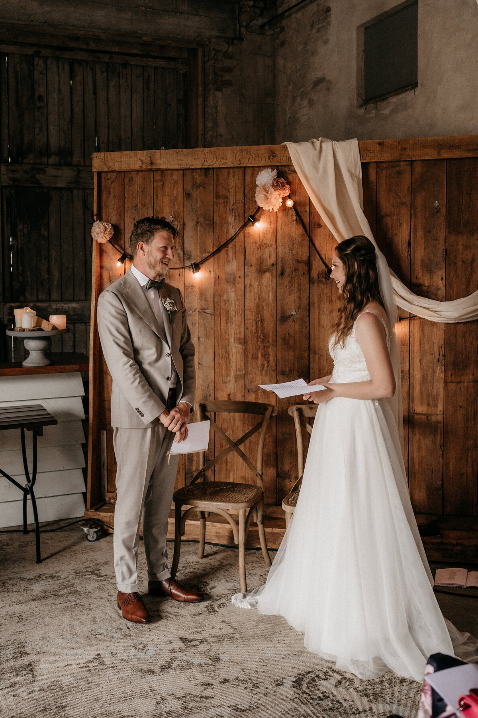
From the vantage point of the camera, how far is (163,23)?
5621 mm

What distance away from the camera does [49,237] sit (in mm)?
6336

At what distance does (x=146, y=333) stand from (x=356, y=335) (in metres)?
0.99

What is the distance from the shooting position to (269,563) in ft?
11.0

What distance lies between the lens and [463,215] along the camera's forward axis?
140 inches

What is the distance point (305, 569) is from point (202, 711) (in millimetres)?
744

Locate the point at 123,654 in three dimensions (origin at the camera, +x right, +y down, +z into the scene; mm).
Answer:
(-493, 1266, 2488)

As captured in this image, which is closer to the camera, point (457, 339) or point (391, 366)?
point (391, 366)

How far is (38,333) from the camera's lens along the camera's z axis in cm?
391

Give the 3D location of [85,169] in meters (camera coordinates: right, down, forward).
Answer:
(-1.67, -2.06, 6.32)

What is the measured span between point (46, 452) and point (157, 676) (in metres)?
2.16

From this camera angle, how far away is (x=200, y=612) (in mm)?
2861

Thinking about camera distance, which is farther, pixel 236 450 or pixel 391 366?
pixel 236 450

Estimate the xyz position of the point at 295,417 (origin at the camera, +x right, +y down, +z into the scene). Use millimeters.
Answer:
(335, 346, 3459)

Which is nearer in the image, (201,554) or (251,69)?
(201,554)

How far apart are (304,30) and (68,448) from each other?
442 centimetres

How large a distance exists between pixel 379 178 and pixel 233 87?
292 centimetres

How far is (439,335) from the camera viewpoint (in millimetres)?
3611

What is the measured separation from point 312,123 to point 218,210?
89.6 inches

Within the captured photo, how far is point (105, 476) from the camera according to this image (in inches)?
162

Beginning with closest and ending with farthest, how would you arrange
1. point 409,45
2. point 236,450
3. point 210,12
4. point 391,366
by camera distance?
point 391,366 < point 236,450 < point 409,45 < point 210,12

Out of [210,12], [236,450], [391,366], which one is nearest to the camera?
[391,366]

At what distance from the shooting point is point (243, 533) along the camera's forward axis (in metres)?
3.03
